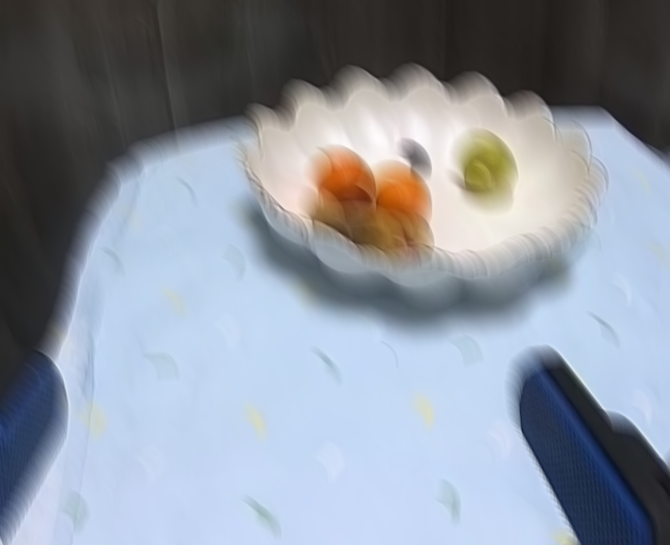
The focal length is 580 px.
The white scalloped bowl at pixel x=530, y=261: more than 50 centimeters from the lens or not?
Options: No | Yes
No
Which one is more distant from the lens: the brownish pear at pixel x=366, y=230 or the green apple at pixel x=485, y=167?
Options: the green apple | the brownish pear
the green apple
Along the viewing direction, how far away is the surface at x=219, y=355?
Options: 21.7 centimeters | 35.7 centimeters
35.7 centimeters
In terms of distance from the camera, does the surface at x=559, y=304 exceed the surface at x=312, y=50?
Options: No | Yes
No
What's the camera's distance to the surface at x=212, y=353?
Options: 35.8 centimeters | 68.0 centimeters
35.8 centimeters
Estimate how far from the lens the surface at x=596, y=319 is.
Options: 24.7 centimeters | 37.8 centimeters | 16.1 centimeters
37.8 centimeters
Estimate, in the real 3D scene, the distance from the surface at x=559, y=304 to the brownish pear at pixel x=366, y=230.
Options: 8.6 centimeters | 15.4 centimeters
15.4 centimeters
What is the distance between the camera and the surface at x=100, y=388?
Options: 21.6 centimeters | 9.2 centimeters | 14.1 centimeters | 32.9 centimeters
32.9 centimeters
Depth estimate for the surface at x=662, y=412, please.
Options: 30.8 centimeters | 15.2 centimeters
30.8 centimeters
